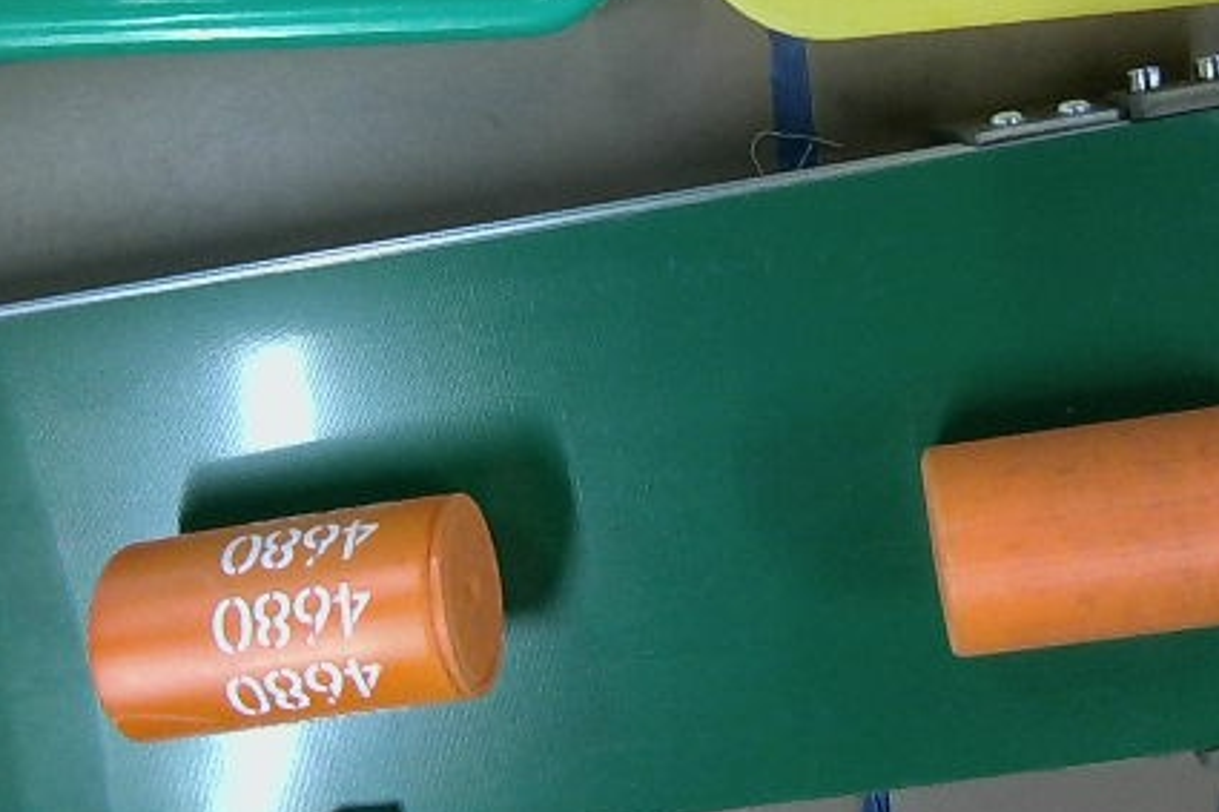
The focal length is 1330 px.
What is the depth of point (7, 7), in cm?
34.7
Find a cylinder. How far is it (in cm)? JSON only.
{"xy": [1206, 517], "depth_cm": 27.4}
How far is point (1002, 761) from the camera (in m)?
0.32
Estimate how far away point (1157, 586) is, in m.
0.28
